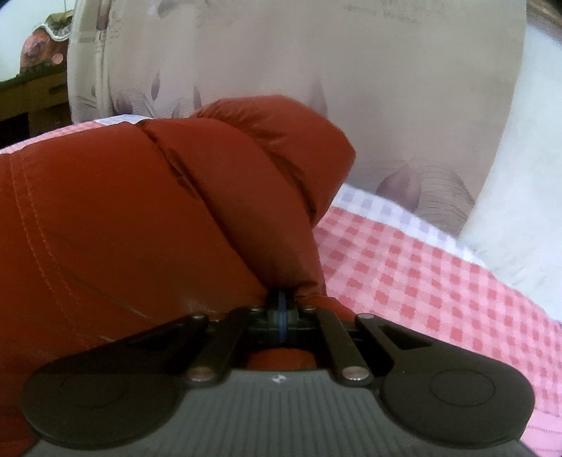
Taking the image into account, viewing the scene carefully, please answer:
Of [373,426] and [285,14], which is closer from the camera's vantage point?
[373,426]

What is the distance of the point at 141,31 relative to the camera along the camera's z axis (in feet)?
1.596

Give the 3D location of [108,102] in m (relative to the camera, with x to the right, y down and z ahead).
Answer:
(-0.541, -0.430, 0.640)

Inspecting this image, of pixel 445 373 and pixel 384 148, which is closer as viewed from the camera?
pixel 445 373

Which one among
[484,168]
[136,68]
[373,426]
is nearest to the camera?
[373,426]

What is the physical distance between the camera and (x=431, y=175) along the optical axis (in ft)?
0.916

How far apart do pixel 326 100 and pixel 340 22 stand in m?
0.111

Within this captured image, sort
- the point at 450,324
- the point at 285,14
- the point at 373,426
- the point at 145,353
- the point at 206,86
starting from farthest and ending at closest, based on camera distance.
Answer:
the point at 206,86
the point at 285,14
the point at 450,324
the point at 145,353
the point at 373,426

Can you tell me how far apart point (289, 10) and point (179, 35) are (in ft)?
1.108

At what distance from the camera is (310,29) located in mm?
278

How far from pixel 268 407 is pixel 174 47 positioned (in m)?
0.698

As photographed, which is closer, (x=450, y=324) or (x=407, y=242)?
(x=450, y=324)

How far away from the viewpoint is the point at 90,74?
74.7 cm

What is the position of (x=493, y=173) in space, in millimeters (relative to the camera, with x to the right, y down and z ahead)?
(258, -75, 232)

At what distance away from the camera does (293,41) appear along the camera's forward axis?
301 millimetres

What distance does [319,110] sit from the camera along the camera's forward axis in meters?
0.330

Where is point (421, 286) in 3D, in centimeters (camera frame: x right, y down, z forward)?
(14.1, 4.9, 23.0)

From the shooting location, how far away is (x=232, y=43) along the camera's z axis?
1.120 ft

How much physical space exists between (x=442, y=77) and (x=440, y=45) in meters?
0.040

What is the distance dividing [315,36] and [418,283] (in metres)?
0.330

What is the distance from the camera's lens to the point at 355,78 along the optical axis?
27.1 cm

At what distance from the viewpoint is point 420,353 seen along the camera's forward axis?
0.204 feet

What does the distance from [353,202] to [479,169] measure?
172 mm
